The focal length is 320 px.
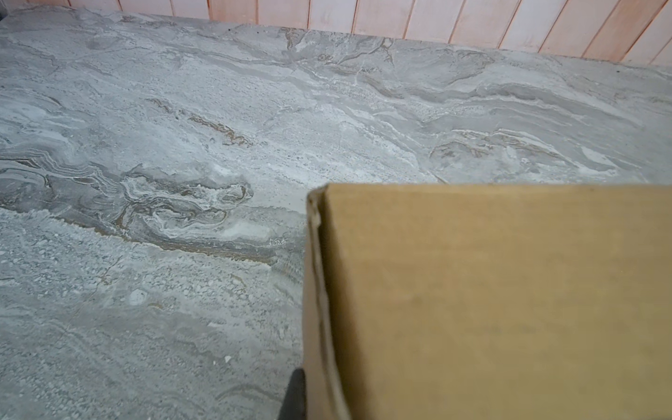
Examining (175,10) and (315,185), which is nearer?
(315,185)

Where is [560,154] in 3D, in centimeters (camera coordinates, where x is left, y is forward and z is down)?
(-23.7, 35.3, -5.5)

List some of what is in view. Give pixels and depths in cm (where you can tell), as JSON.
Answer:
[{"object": "grey veined table", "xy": [116, 133], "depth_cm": 27.5}, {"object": "paper box", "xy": [530, 303]}]

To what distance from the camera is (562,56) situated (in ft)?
1.64

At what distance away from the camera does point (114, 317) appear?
0.19 metres

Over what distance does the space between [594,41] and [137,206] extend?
643 millimetres

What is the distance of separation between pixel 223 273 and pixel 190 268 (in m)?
0.02

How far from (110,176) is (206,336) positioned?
0.15 m

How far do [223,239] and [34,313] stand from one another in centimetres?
11.7

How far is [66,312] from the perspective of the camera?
183mm

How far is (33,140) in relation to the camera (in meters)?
0.26

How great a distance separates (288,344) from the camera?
0.638ft

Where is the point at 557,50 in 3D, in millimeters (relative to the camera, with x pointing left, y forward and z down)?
(-334, 503, -228)

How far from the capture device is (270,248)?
0.23 meters

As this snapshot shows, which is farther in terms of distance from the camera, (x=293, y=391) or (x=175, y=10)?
(x=175, y=10)

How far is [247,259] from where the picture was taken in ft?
0.73

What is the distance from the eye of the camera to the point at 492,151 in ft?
1.11

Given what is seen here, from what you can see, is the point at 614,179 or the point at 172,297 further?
the point at 614,179
